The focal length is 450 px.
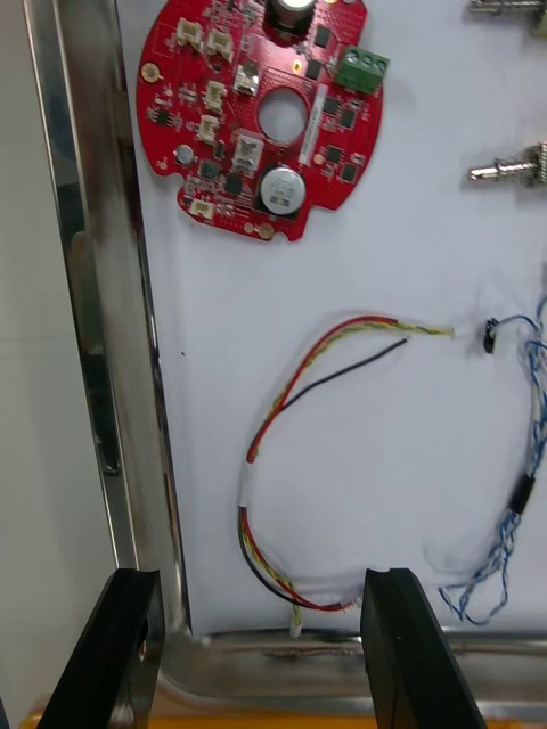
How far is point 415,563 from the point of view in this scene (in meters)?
0.222

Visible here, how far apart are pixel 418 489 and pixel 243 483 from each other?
0.271 feet

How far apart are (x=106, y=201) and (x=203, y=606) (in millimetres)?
203

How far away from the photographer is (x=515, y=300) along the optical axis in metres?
0.185

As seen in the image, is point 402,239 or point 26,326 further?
point 26,326

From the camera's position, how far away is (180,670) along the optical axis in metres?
0.220

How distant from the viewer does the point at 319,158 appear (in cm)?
17.1

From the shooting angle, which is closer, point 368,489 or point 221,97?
point 221,97

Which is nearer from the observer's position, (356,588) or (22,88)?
(22,88)

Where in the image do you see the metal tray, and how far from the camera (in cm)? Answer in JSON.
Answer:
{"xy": [109, 342], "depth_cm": 17.2}

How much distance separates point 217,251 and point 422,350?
0.097m

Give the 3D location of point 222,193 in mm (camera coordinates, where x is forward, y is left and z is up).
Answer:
(172, 16, 65)

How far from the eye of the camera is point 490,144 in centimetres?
17.0

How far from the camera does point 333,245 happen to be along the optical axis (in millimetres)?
183

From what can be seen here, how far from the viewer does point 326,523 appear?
218 millimetres

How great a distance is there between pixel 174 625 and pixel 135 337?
152 millimetres

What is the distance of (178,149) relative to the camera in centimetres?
16.5

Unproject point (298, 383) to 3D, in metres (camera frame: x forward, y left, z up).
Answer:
(0.200, -0.015, -0.008)
